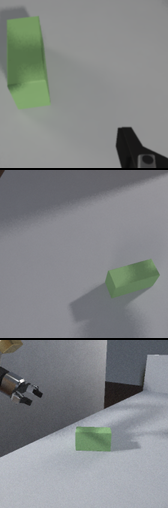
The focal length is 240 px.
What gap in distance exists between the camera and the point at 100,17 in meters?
0.389

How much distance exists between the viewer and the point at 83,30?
373 millimetres

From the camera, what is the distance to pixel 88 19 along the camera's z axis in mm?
386

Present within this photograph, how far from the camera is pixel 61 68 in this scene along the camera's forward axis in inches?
13.12

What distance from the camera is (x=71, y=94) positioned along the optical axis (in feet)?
1.023

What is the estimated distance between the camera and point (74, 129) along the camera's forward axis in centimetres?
28.6

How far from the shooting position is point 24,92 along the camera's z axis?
0.265 metres

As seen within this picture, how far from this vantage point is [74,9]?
39.7 cm

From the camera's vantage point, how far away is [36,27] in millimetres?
292
